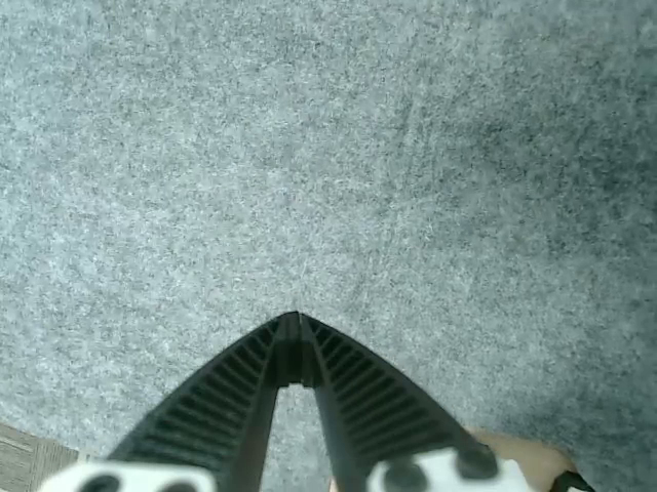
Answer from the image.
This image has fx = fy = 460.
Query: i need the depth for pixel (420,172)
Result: Roughly 23.0 centimeters from the viewpoint.
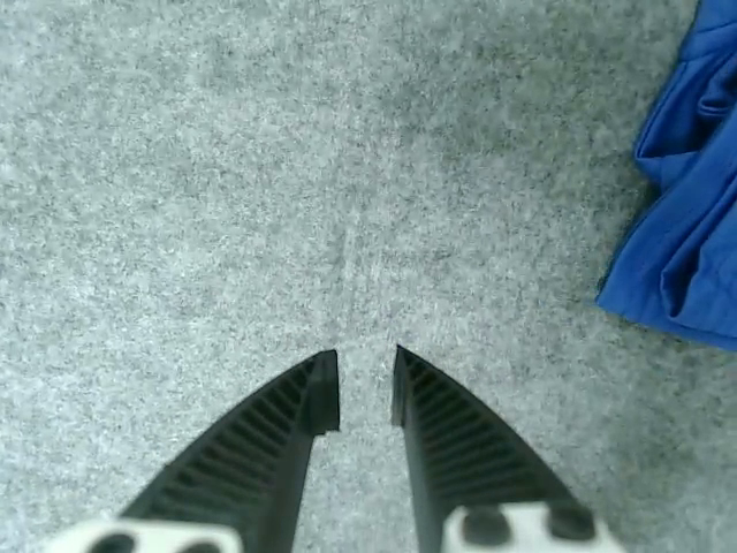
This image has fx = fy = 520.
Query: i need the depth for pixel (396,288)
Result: Roughly 22.1 centimeters from the viewpoint.
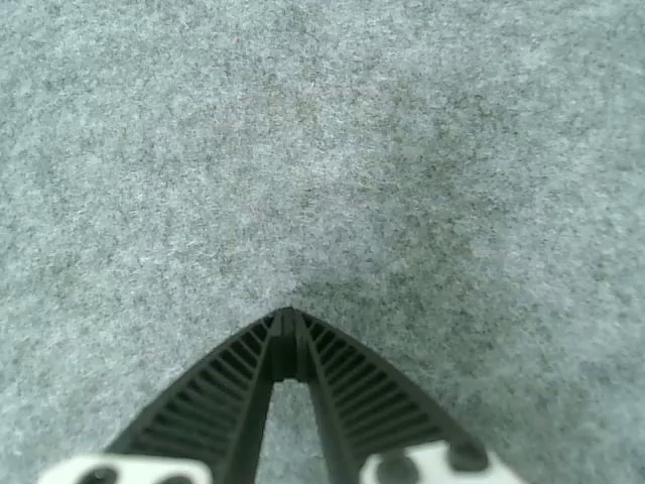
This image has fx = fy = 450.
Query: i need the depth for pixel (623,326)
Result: Roughly 14.5 centimeters from the viewpoint.
